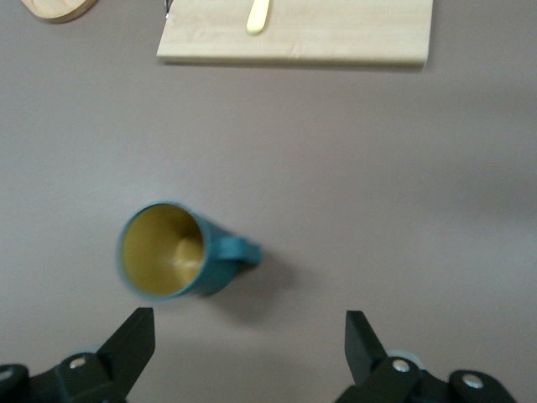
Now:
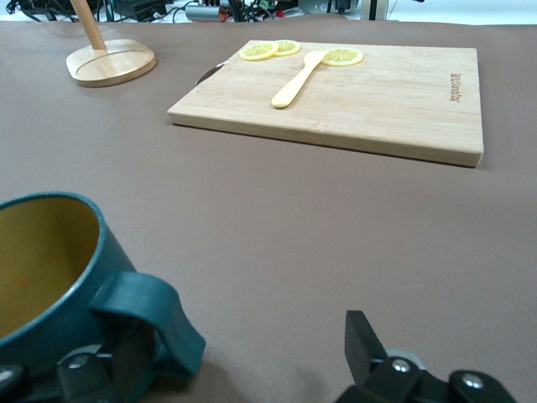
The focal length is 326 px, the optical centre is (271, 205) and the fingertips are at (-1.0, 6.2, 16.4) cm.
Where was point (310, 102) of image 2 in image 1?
[281, 19]
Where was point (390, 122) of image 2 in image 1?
[353, 36]
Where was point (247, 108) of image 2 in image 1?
[226, 38]
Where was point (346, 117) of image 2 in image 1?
[316, 34]
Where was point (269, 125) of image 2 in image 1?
[251, 57]
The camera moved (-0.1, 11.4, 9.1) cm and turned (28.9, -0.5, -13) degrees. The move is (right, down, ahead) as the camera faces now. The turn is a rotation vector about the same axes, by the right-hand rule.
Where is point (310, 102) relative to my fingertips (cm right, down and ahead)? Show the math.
In image 1: (281, 19)
Lens distortion: small
Without the rotation = (281, 19) rotated by (-28.9, 0.5, 13) degrees = (301, 205)
Disparity in y = 205 - 102 = 103 px
Pixels from centre = 205 - 205 = 0 px
Depth = (focal length × move down - pixels from centre × move ahead) / disparity = (326 × 11.4 - 0 × 9.1) / 103 = (3716.4 - 0) / 103 = 3716.4 / 103 = 36.1 cm
Right of the camera = (x - centre x) × depth / focal length = (310 - 271) × 36.1 / 326 = 4.3 cm
Down from the camera = (y - centre y) × depth / focal length = (102 - 205) × 36.1 / 326 = -11.4 cm
Offset = (right, down, depth) - fingertips = (4.3, -11.4, 36.1) - (-1.0, 6.2, 16.4) = (5.3, -17.6, 19.7) cm
Would the fingertips close on that exact spot? no
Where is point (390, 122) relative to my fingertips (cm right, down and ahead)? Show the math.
In image 1: (353, 36)
Lens distortion: small
Without the rotation = (353, 36) rotated by (-28.9, 0.5, 13) degrees = (362, 232)
Disparity in y = 232 - 122 = 110 px
Pixels from centre = 232 - 205 = 27 px
Depth = (focal length × move down - pixels from centre × move ahead) / disparity = (326 × 11.4 - 27 × 9.1) / 110 = (3716.4 - 245.7) / 110 = 3470.7 / 110 = 31.6 cm
Right of the camera = (x - centre x) × depth / focal length = (390 - 271) × 31.6 / 326 = 11.5 cm
Down from the camera = (y - centre y) × depth / focal length = (122 - 205) × 31.6 / 326 = -8.0 cm
Offset = (right, down, depth) - fingertips = (11.5, -8.0, 31.6) - (-1.0, 6.2, 16.4) = (12.5, -14.2, 15.2) cm
Would the fingertips close on that exact spot? no
